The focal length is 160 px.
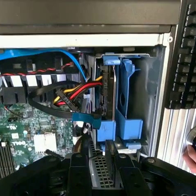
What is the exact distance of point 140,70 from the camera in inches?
8.76

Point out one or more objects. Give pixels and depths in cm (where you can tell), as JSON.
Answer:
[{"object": "keyboard", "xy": [195, 53], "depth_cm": 32.1}, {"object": "disk", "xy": [109, 98], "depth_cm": 18.5}, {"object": "blue bracket", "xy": [128, 119]}, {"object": "blue cable", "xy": [32, 52]}]

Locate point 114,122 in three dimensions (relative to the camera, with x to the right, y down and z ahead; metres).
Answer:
(0.019, 0.028, 0.191)

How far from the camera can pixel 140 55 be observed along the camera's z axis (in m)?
0.18

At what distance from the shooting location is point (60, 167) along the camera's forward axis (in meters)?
0.10

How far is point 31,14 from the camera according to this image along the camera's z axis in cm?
13.0

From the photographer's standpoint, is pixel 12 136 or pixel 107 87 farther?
pixel 12 136

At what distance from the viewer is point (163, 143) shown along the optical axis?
416mm

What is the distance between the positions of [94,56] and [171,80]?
0.23 m

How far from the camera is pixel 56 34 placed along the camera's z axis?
140 millimetres

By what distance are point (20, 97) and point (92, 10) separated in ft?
0.51

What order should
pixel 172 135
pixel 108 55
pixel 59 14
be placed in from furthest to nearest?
pixel 172 135, pixel 108 55, pixel 59 14

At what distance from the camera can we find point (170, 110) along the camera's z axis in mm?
393

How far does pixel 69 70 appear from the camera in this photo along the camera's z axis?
21.6 cm

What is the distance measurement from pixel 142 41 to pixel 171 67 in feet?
0.70

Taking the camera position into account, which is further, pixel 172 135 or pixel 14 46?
pixel 172 135

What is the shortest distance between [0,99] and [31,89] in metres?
0.05

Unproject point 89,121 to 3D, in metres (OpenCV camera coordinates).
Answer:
(-0.008, 0.020, 0.138)
